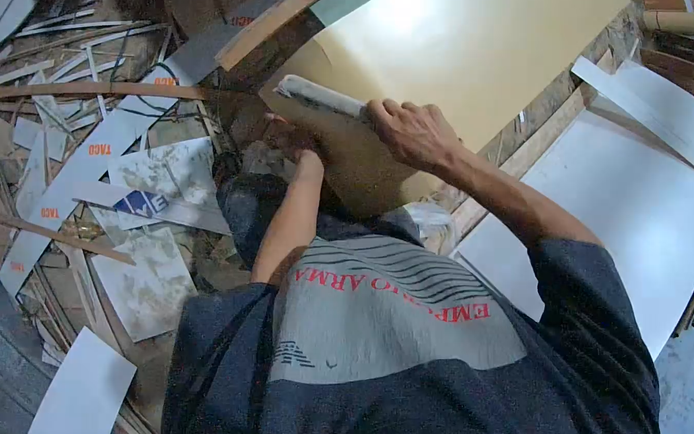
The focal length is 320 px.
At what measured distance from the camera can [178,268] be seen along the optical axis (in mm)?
1207

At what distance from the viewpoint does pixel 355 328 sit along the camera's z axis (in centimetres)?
25.5

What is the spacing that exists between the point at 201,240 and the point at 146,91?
0.667m

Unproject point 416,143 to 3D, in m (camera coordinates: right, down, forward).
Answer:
(0.089, -0.094, 0.392)

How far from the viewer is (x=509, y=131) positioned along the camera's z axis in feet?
5.058

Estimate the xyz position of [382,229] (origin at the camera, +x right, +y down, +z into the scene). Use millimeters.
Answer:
(66, 22, 587)

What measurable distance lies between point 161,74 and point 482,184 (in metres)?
1.228

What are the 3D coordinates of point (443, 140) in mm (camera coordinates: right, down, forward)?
(123, -98, 385)

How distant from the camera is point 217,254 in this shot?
4.118 feet

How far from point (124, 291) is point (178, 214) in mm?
455

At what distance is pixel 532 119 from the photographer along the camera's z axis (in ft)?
5.207

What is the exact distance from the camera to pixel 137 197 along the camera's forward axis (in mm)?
1074

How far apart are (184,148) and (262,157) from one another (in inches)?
12.74

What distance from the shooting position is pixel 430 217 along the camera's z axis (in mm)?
1577

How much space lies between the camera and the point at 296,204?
1.459ft

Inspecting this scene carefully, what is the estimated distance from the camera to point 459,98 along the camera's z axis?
1.961m

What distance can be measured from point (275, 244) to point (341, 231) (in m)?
0.186

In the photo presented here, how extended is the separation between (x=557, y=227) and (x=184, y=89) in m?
1.249
